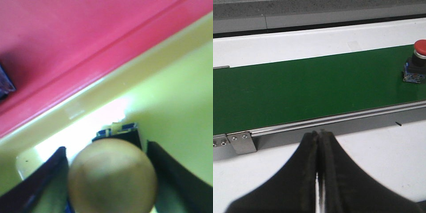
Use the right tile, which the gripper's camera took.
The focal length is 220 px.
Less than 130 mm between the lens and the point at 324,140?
yes
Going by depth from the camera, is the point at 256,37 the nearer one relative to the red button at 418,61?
no
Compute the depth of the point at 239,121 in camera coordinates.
Close to 348 mm.
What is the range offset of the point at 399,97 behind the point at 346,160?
Around 298 mm, I think.
